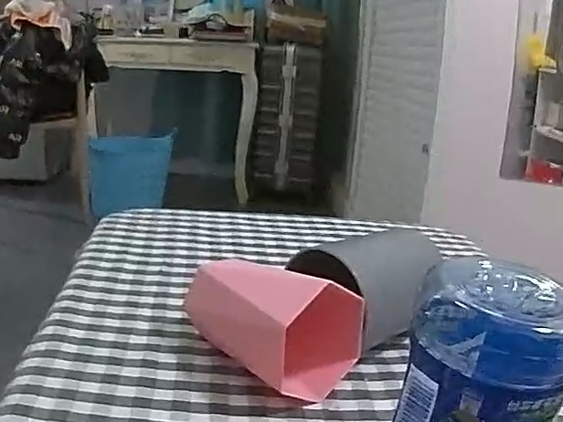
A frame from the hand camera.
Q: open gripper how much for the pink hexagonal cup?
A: 0.056 meters
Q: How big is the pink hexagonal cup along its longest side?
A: 0.108 meters
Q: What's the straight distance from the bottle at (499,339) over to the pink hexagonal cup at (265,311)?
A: 0.136 meters
